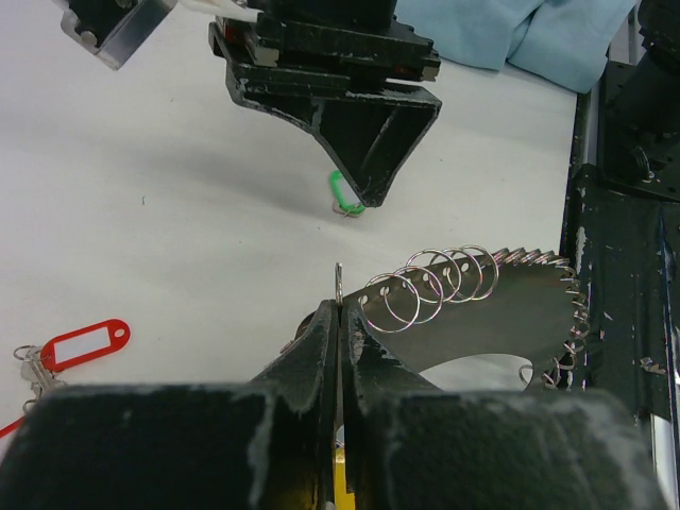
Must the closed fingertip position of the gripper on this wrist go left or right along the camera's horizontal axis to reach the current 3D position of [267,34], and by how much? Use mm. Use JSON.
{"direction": "left", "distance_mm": 27}

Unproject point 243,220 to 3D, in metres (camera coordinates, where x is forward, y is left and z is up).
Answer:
(0.309, 0.077, 0.025)

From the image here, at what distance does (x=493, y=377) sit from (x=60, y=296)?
0.916ft

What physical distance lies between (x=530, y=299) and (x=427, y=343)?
5.2 centimetres

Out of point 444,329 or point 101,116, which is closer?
point 444,329

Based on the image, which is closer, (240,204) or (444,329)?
(444,329)

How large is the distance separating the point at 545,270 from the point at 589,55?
345mm

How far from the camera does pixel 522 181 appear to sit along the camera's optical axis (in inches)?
13.67

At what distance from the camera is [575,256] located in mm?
303

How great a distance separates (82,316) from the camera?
25.9cm

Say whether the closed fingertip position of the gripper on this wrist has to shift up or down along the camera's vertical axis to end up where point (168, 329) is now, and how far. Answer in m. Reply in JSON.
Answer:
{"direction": "down", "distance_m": 0.028}

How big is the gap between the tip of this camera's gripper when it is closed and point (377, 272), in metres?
0.14

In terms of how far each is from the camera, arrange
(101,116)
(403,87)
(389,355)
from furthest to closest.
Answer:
(101,116) > (403,87) > (389,355)

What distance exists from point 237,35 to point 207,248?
159 millimetres

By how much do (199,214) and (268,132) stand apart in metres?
0.10

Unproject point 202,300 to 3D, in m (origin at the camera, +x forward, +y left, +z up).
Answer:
(0.270, 0.094, -0.030)

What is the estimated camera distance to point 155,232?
0.30m

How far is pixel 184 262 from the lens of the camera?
0.937 ft

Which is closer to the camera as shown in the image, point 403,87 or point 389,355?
point 389,355

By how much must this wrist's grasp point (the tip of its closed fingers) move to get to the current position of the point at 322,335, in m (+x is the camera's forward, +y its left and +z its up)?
(-0.043, 0.004, -0.001)

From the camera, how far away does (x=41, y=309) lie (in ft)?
0.85

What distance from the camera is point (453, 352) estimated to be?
0.18 m

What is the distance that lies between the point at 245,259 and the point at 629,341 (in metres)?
0.26

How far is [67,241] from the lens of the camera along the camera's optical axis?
29.1 centimetres

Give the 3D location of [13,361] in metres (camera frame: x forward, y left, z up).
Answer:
(0.241, 0.196, -0.063)

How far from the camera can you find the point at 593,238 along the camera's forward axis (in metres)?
0.31

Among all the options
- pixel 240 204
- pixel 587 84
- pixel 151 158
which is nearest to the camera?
pixel 240 204
